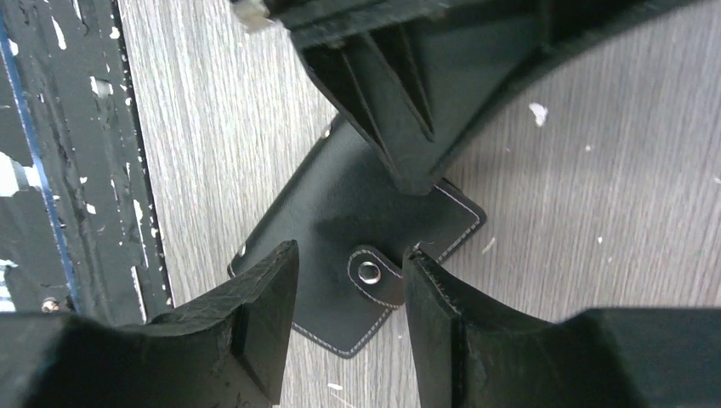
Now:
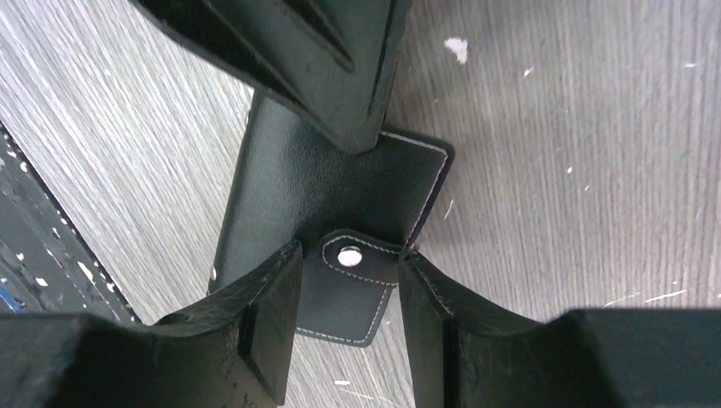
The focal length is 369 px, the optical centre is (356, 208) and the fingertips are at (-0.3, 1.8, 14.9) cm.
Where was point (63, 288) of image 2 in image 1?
[108, 221]
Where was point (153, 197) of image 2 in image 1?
[232, 160]
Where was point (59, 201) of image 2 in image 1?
[145, 139]
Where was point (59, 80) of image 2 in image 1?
[196, 39]
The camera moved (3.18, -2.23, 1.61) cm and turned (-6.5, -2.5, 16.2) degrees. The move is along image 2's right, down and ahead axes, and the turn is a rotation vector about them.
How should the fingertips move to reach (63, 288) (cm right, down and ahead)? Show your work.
Same point in image 1: (108, 221)
Lens distortion: small
With the camera's turn undone = (108, 221) rotated by (6.5, 2.5, -16.2) degrees = (139, 244)
Parallax in x = 139 - 63 = 76 px
Pixels from centre = 139 - 356 = -217 px
Depth = (focal length * move right - pixels from centre * move ahead) / parallax = (369 * 3.18 - (-217) * 1.61) / 76 = (1173.42 - (-349.37)) / 76 = 1522.79 / 76 = 20.0 cm
Right of the camera ≈ -16.1 cm
Down from the camera ≈ 4.4 cm
From the fingertips = (right, down, depth) - fingertips = (-16.1, 4.4, 20.0) - (-0.3, 1.8, 14.9) = (-15.8, 2.6, 5.1) cm
Between the fingers? no
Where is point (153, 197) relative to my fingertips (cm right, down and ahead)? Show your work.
Same point in image 1: (232, 160)
Lens distortion: small
With the camera's turn undone = (232, 160) rotated by (6.5, 2.5, -16.2) degrees = (233, 153)
Parallax in x = 233 - 153 = 80 px
Pixels from centre = 233 - 356 = -123 px
Depth = (focal length * move right - pixels from centre * move ahead) / parallax = (369 * 3.18 - (-123) * 1.61) / 80 = (1173.42 - (-198.03)) / 80 = 1371.45 / 80 = 17.1 cm
Right of the camera = (x - centre x) * depth / focal length = (153 - 356) * 17.1 / 369 = -9.4 cm
Down from the camera = (y - centre y) * depth / focal length = (197 - 208) * 17.1 / 369 = -0.5 cm
From the fingertips = (right, down, depth) - fingertips = (-9.4, -0.5, 17.1) - (-0.3, 1.8, 14.9) = (-9.1, -2.3, 2.2) cm
Between the fingers? no
